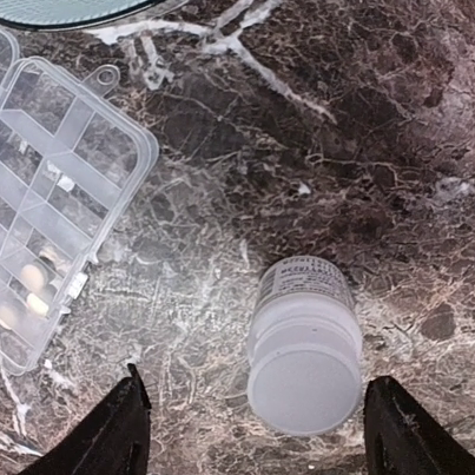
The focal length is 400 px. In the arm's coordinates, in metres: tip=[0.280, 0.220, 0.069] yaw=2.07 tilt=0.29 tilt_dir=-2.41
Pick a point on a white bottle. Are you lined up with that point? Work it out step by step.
White bottle: at (304, 340)
Spot straight below the gripper: (256, 399)
Error right in the image ≈ 0.012 m
Error up in the image ≈ 0.017 m
Image right, in the arm's axes = (cos(yaw), sin(yaw)) = (cos(2.07), sin(2.07)) = (-0.479, 0.878)
Image up, in the arm's axes = (-sin(yaw), cos(yaw)) = (-0.878, -0.479)
Move = error right × image right + error up × image up = 0.012 × (-0.479, 0.878) + 0.017 × (-0.878, -0.479) = (-0.021, 0.002) m
New position = tip + move = (0.280, 0.220) + (-0.021, 0.002) = (0.259, 0.222) m
Length of the move = √((-0.021)² + 0.002²) = 0.021 m
Lined up (within 0.02 m)? 0.021 ≥ 0.02, so no
